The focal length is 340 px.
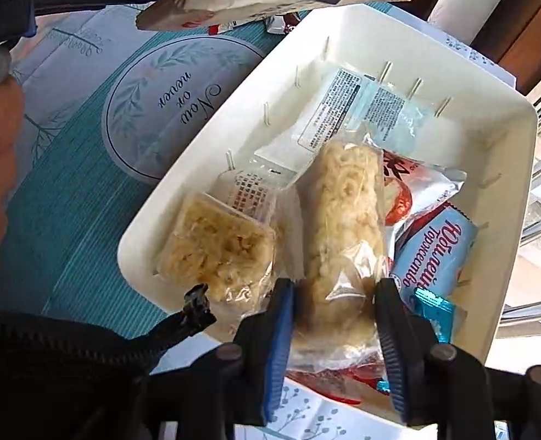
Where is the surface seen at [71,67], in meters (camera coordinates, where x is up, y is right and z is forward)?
(0.191, -0.277, 0.357)

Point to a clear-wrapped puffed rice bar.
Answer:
(342,223)

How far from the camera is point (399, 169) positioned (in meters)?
0.222

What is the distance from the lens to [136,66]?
35.4 centimetres

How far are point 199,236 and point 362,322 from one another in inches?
5.36

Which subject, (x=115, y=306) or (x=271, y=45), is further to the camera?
(x=271, y=45)

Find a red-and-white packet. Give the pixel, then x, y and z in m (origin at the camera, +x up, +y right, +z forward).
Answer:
(422, 185), at (0.024, 0.105, 0.217)

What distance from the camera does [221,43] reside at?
36.6 cm

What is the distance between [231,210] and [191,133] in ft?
0.454

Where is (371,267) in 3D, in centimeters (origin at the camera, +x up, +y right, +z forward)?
(-1.8, 3.6, 11.7)

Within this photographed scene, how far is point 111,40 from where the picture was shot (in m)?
0.370

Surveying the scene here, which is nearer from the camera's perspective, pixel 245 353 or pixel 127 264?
pixel 245 353

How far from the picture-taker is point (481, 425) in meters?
0.047

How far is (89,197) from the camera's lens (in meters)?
0.301

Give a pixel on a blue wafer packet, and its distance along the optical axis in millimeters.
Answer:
[435, 256], 242 millimeters

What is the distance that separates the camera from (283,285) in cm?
11.9

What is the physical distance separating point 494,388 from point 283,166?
9.12 inches

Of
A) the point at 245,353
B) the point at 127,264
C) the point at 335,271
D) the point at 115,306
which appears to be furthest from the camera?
the point at 115,306

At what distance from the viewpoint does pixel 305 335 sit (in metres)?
0.116

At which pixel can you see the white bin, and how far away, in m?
(515, 218), 0.215 m

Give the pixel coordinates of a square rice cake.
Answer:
(218, 251)

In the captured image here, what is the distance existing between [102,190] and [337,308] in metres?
0.276
